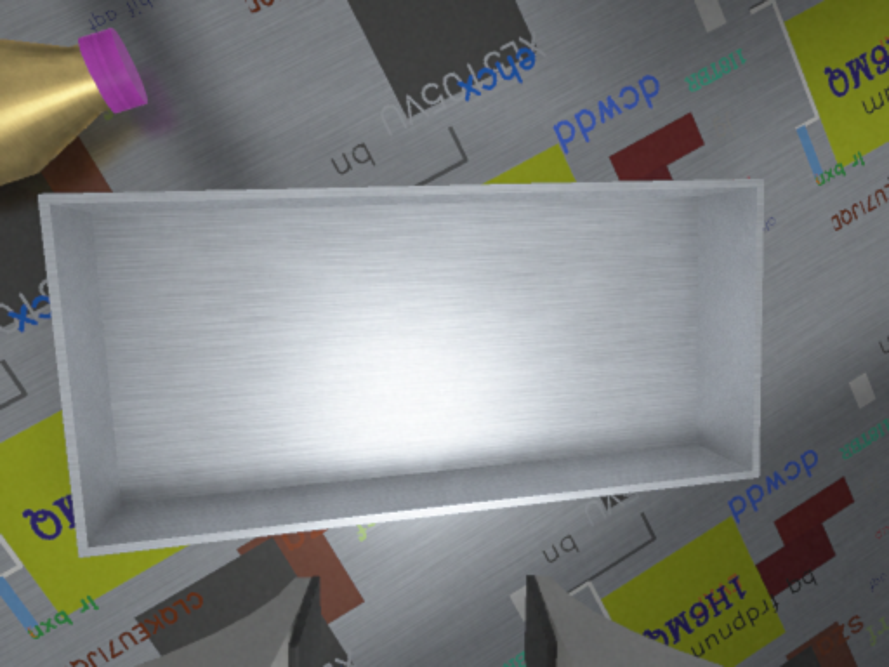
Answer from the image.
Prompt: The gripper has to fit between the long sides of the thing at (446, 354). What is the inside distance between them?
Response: 13.6 cm

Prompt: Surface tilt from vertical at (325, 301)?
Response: 90 deg

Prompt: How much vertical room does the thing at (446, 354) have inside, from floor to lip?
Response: 4.8 cm

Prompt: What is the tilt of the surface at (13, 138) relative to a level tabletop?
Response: 49 deg

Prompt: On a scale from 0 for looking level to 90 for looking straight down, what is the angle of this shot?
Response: 77 deg

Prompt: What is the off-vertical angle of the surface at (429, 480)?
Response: 1 deg

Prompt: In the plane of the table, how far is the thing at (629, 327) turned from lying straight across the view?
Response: 2 deg

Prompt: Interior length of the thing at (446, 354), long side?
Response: 30.0 cm

